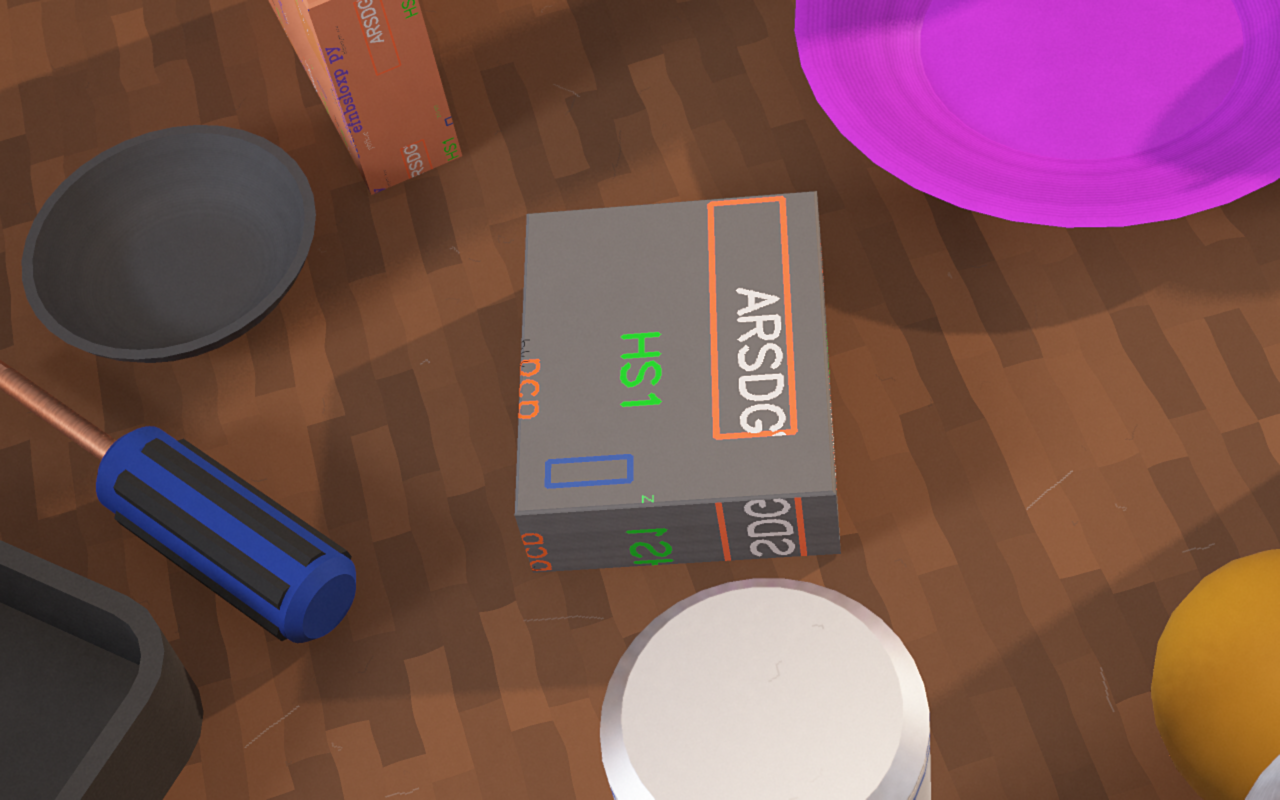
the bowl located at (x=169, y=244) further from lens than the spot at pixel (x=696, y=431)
yes
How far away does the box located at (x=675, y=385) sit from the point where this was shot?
50.5cm
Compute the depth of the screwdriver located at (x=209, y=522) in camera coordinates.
50.3cm
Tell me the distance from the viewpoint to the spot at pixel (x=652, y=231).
53.3cm
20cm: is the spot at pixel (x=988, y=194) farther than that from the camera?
yes
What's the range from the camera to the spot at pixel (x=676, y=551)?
50.3cm
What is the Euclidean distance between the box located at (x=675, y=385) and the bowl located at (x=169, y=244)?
16.3cm
